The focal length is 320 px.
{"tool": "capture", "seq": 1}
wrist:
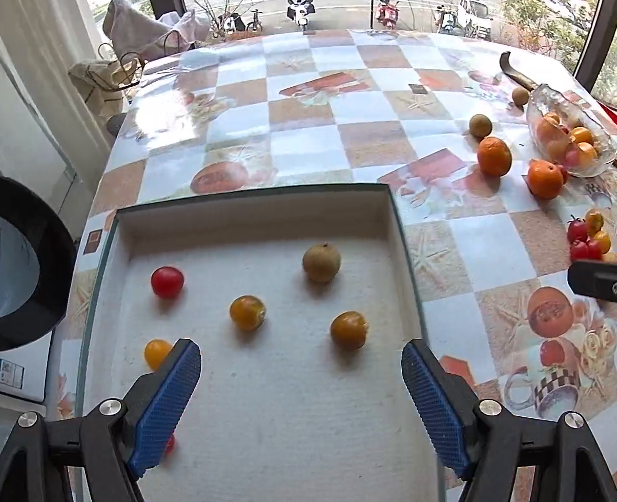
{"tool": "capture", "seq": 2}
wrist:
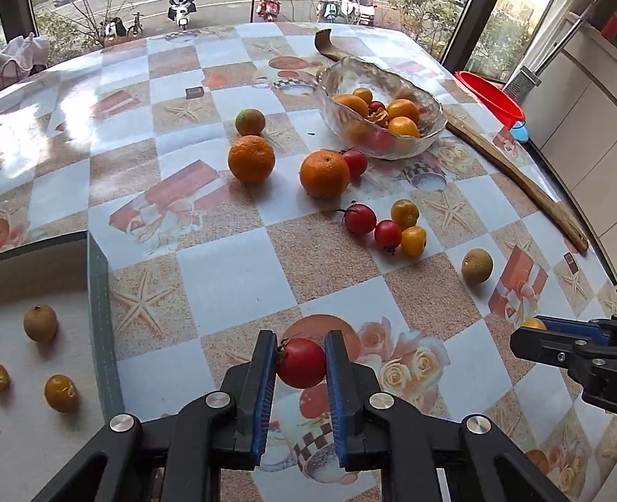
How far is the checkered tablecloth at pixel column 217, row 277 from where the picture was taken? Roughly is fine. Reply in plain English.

Approximately 0.20 m.

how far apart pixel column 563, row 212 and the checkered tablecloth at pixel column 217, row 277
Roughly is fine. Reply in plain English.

roughly 0.40 m

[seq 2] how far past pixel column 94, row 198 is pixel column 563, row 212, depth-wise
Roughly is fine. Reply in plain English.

About 0.09 m.

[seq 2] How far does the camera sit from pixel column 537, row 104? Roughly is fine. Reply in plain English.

It's about 1.19 m away.

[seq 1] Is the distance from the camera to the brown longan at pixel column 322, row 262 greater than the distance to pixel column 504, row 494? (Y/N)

Y

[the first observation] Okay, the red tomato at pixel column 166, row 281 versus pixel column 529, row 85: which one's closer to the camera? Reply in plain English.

The red tomato at pixel column 166, row 281 sits closer.

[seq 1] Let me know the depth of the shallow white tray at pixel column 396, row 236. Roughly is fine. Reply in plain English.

0.20 m, roughly.

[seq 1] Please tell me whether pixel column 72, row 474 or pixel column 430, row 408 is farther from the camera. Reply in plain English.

Pixel column 72, row 474.

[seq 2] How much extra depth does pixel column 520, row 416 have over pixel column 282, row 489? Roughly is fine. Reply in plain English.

I'd say 0.04 m.

